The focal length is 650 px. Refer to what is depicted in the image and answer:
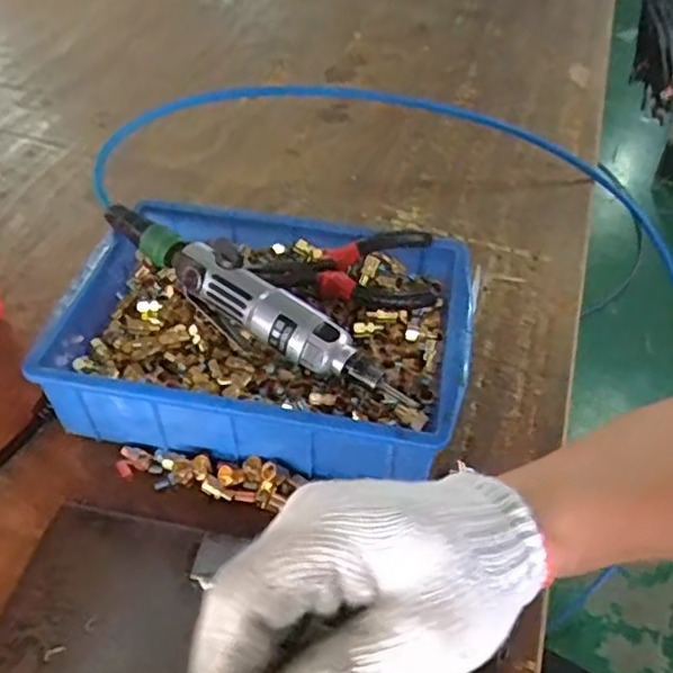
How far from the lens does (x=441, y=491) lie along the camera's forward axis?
0.868ft

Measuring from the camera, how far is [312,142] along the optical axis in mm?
804

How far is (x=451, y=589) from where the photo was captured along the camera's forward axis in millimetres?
223

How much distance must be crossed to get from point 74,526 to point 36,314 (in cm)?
24.6

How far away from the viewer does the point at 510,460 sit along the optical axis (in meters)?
0.49

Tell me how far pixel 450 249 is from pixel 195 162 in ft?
1.22

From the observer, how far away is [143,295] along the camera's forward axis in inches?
20.51

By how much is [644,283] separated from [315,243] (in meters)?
1.12

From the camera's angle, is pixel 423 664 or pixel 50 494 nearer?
pixel 423 664

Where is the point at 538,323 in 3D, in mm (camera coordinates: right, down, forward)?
(184, -12, 589)

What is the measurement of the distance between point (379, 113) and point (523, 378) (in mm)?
432

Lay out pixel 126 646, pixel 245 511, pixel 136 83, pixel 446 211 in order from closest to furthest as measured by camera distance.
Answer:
pixel 126 646
pixel 245 511
pixel 446 211
pixel 136 83

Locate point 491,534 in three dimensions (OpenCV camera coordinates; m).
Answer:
(0.058, 0.074, 0.243)

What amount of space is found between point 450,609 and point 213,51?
3.086 ft

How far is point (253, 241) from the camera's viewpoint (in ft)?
1.84

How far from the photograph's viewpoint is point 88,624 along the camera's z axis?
0.39m

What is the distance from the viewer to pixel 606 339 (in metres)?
1.55

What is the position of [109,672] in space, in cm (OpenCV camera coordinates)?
(-13.0, 19.3, 37.1)

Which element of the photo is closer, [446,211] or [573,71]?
[446,211]

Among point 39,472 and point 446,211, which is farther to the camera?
point 446,211

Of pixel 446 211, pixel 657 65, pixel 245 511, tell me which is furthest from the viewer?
pixel 657 65

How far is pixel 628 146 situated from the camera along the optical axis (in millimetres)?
2011

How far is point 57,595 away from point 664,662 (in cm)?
104.0
